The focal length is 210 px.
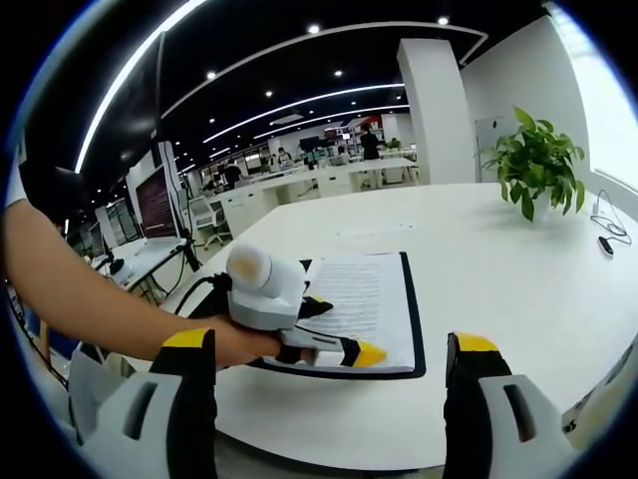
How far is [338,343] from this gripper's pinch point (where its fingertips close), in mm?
91

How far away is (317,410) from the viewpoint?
193 mm

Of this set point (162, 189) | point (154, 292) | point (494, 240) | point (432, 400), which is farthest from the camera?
point (154, 292)

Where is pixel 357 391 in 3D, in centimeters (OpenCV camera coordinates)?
(3.6, 17.7, 20.9)

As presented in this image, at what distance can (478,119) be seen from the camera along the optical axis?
236.0 cm

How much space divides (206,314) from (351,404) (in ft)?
1.208

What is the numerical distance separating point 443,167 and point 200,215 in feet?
12.037

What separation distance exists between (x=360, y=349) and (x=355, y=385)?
0.063 metres

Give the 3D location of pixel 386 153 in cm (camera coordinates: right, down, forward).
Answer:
(139.1, -216.5, 450.4)

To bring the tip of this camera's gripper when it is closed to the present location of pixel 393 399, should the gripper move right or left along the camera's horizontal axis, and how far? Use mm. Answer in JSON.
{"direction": "right", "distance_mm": 72}

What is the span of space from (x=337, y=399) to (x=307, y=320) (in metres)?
0.149

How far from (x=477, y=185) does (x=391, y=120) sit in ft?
19.290

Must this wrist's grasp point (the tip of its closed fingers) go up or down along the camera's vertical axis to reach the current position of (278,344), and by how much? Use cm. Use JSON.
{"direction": "down", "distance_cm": 4.0}

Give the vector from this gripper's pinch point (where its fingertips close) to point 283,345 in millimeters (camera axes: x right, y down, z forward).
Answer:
(-49, 41, 70)

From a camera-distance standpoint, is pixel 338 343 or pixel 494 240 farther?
pixel 494 240

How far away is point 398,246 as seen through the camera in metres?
0.510

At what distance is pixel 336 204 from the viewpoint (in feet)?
3.373

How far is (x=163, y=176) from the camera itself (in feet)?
1.482

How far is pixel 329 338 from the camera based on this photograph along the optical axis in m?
0.208

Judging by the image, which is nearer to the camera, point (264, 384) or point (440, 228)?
point (264, 384)

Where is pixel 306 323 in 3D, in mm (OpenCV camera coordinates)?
(-34, 128, 325)

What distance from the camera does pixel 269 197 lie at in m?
2.826

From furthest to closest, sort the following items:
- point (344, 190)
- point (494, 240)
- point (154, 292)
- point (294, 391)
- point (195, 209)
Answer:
1. point (195, 209)
2. point (344, 190)
3. point (154, 292)
4. point (494, 240)
5. point (294, 391)

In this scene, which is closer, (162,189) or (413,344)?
(413,344)

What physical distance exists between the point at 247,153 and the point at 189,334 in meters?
6.520

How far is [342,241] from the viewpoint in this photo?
609 millimetres

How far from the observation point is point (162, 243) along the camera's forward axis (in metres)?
0.542
